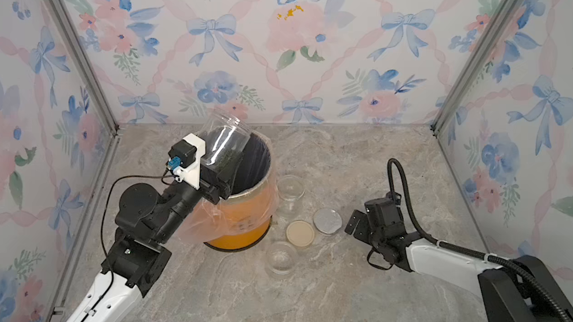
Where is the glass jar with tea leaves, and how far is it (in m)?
(291, 189), 0.942 m
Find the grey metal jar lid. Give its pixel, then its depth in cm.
(327, 221), 99.0 cm
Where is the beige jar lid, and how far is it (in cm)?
(300, 233), 95.4 cm
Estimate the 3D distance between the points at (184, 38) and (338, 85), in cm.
52.0
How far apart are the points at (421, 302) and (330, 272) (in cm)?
23.3
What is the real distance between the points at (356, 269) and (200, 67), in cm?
75.7
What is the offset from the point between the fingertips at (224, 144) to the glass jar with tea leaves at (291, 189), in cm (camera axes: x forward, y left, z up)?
30.5, -15.7, -10.8
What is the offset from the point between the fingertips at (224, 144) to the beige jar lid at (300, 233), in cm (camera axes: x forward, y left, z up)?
31.8, -18.3, -23.5
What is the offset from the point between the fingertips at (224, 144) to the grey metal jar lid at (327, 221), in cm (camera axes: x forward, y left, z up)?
35.3, -26.7, -20.6
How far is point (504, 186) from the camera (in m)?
0.947
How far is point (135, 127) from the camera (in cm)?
123.9
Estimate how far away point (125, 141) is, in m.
1.213
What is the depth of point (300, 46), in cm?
103.3
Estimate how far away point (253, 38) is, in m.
1.019
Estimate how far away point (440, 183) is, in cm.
108.7
